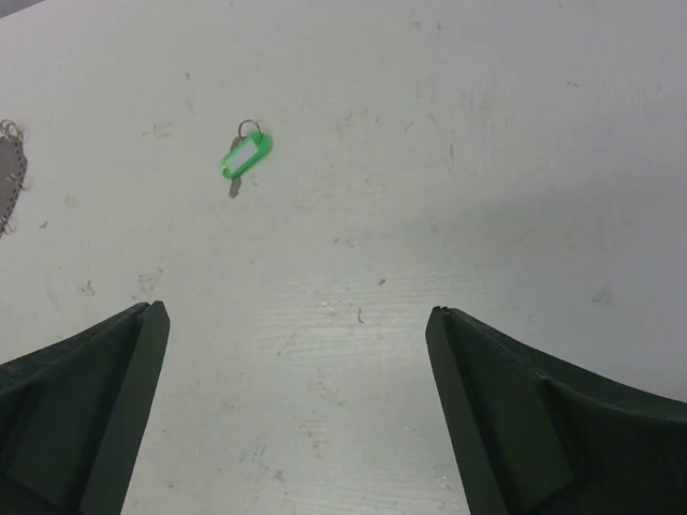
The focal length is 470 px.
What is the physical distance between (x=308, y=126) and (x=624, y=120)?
212 mm

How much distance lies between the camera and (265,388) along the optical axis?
333 millimetres

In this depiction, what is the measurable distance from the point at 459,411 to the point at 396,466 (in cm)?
19.6

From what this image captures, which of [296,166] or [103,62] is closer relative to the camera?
[296,166]

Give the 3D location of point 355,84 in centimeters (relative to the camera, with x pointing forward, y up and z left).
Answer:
(36.3, 13.4, -0.9)

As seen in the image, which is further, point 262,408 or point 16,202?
point 16,202

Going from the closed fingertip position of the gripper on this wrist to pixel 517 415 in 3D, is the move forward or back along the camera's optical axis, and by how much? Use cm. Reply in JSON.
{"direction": "back", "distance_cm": 5.7}

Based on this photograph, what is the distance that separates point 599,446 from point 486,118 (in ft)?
0.958

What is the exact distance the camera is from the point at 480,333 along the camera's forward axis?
114 mm

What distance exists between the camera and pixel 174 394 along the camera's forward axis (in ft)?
1.162

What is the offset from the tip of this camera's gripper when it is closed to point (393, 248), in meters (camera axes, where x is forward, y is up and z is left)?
(0.178, 0.024, -0.049)

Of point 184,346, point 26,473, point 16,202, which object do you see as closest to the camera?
point 26,473

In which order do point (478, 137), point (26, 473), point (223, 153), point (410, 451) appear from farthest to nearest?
point (223, 153) > point (478, 137) > point (410, 451) > point (26, 473)

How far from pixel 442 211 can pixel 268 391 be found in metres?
0.175

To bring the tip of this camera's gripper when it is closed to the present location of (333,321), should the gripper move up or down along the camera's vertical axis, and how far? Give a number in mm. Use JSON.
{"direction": "down", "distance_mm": 27}

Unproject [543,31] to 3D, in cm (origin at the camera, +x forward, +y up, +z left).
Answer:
(32.7, 15.4, -13.6)

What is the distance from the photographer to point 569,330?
0.931 ft

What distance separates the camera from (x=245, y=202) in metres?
0.371

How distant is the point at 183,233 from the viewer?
38.4 centimetres

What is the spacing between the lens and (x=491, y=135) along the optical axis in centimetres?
32.3

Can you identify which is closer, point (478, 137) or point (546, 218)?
point (546, 218)

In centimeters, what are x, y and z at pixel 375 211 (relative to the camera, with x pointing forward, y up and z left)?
(33.6, 3.2, -2.2)

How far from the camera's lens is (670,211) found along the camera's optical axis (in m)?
0.282

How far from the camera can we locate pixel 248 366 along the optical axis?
0.340m

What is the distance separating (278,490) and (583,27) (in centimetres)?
37.2

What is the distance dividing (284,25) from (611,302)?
0.326m

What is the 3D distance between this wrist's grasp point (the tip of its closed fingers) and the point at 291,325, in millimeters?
193
